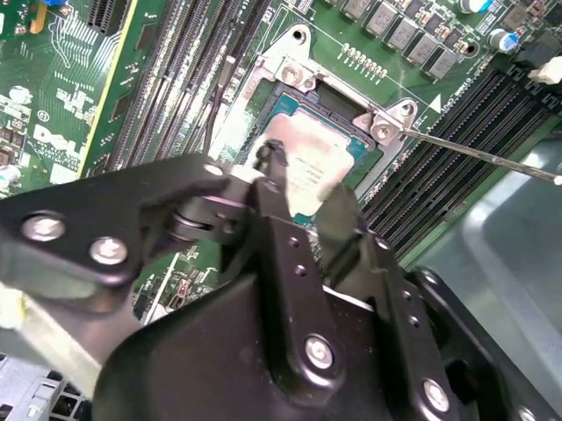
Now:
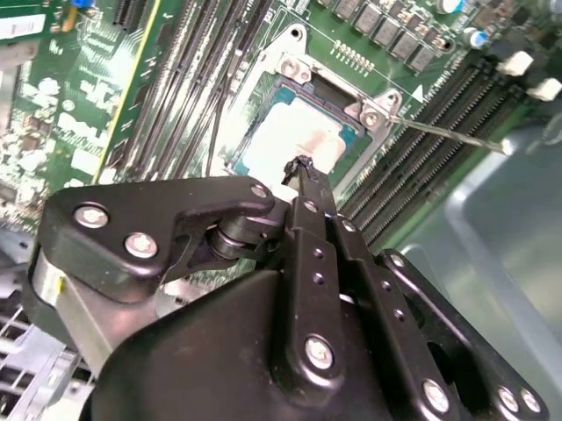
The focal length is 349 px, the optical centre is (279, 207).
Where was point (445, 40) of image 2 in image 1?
[468, 43]
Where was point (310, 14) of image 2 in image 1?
[315, 13]
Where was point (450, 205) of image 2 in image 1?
[468, 225]
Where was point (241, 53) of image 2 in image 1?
[236, 58]
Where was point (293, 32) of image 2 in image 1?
[296, 34]
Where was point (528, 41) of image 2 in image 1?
out of view
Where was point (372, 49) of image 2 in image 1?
[385, 53]
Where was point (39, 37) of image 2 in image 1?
[2, 39]
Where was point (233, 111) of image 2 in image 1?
[227, 123]
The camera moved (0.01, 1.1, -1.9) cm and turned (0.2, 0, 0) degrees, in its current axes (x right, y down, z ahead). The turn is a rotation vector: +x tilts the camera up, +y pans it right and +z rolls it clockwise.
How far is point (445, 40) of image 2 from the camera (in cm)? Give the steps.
Same point in image 1: (468, 43)
Lens distortion: small
Corrected for the turn = (468, 43) rotated by (-0.2, 0, 0) degrees = (468, 44)
Shift in x = 468 - 445 = 23 px
Pixels from centre = 468 - 279 = 189 px
Depth = (focal length × move right - pixels from centre × move ahead) / shift = (349 × 0.01 - 189 × (-1.9)) / 23 = (3.49 - (-359.1)) / 23 = 362.59 / 23 = 15.8 cm
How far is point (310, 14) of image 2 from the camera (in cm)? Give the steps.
Same point in image 1: (315, 13)
Lens distortion: small
Corrected for the turn = (315, 13) rotated by (-0.2, 0, 0) degrees = (315, 15)
Shift in x = 315 - 310 = 5 px, too small to triangulate
Depth by eye ≈ 15.3 cm
